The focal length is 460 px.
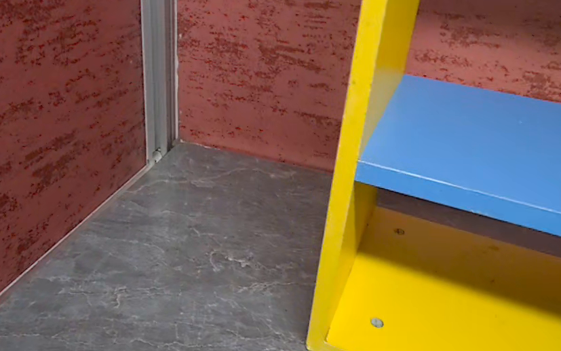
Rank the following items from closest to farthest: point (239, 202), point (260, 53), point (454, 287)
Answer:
point (454, 287), point (239, 202), point (260, 53)

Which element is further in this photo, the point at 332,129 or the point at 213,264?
the point at 332,129

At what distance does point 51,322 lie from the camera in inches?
12.61

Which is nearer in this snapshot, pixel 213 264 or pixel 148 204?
pixel 213 264

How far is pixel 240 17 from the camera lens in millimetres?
564

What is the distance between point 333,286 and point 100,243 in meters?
0.223

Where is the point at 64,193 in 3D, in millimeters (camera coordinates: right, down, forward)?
(-232, 18, 476)

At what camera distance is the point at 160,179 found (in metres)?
0.516

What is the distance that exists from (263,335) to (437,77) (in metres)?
0.346

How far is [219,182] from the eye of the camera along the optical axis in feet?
1.715

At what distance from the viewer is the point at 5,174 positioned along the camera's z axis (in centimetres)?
38.6

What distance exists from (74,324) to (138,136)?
0.322m

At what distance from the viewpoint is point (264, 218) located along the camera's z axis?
18.48 inches

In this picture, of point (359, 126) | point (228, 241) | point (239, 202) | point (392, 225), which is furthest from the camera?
point (239, 202)

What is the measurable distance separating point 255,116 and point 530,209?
0.415 metres

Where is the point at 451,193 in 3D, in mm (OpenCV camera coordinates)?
(90, 10, 250)

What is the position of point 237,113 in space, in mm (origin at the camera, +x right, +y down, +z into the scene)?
(-60, -77, 617)

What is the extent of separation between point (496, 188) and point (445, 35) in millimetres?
307

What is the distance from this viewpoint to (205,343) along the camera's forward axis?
1.056 ft

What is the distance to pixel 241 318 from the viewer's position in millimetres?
347

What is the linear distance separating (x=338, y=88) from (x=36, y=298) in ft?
1.288

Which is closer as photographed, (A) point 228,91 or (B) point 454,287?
(B) point 454,287

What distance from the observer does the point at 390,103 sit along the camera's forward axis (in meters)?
0.354
